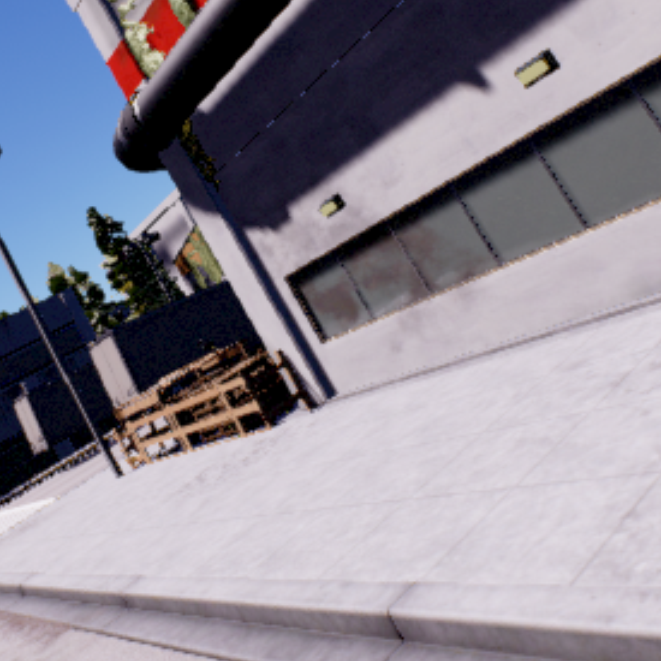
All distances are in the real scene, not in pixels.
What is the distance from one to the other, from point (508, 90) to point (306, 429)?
6357 millimetres

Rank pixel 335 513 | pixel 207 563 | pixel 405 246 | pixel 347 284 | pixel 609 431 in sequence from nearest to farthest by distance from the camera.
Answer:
pixel 609 431 < pixel 335 513 < pixel 207 563 < pixel 405 246 < pixel 347 284

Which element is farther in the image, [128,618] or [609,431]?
[128,618]

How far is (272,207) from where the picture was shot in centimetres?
1458

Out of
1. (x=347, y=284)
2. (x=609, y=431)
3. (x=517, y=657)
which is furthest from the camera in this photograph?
(x=347, y=284)

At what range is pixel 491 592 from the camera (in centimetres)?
519

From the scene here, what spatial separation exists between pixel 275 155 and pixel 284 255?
2.07 metres

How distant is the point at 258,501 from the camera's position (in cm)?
1043

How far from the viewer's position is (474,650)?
5148 millimetres

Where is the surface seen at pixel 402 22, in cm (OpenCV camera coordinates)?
(102, -445, 1090)

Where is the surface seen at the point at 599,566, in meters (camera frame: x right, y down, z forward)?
(1.44, 1.26, 4.94)

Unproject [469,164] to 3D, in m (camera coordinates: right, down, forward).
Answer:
(1.92, -2.43, 11.33)

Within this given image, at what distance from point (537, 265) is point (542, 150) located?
5.42ft

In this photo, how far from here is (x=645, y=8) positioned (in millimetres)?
8907

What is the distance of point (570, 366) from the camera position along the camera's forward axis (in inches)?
356

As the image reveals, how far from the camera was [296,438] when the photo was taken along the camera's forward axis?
13129 mm

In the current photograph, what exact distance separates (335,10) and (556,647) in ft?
31.4

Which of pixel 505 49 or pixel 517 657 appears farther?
pixel 505 49

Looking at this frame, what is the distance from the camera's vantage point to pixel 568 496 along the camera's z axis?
6003mm

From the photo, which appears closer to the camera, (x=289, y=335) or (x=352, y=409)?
(x=352, y=409)

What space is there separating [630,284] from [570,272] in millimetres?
757

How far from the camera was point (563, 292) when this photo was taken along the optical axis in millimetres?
11359

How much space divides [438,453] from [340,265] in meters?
6.33
